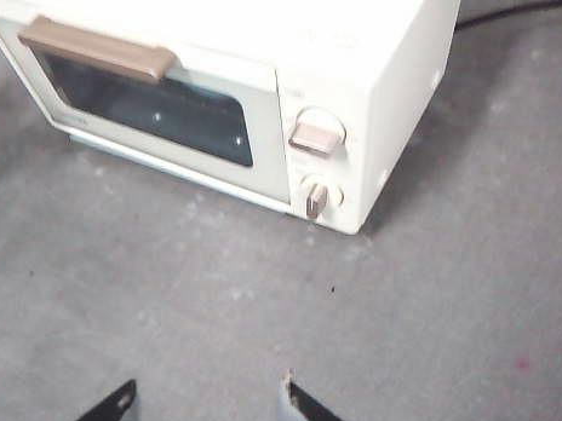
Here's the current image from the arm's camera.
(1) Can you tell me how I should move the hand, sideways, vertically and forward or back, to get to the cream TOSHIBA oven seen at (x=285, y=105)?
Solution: 53 mm to the right, 53 mm up, 284 mm forward.
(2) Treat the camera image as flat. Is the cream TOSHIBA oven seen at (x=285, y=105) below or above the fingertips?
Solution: Above.
